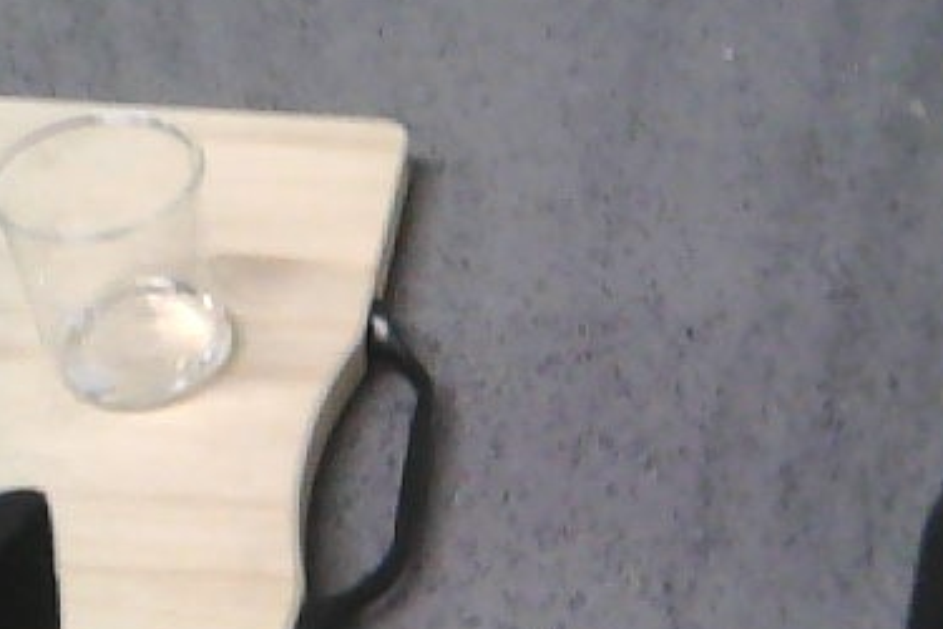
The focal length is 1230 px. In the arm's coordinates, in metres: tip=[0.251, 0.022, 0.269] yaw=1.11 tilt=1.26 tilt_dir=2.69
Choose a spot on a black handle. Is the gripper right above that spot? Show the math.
Black handle: pixel (328, 615)
Going straight down, the gripper lands: below the image
Gap right in the image: about -0.044 m
Gap up in the image: about 0.088 m
Image right, in the arm's axes = (cos(yaw), sin(yaw)) = (cos(1.11), sin(1.11)) = (0.445, 0.896)
Image up, in the arm's axes = (-sin(yaw), cos(yaw)) = (-0.896, 0.445)
Move = gap right * image right + gap up * image up = -0.044 * (0.445, 0.896) + 0.088 * (-0.896, 0.445) = (-0.098, 0.000) m
Goal = tip + move = (0.251, 0.022) + (-0.098, 0.000) = (0.153, 0.022) m
Length of the move = sqrt((-0.098)^2 + 0.000^2) = 0.098 m
Lined up (within 0.02 m)? 0.098 >= 0.02, so no
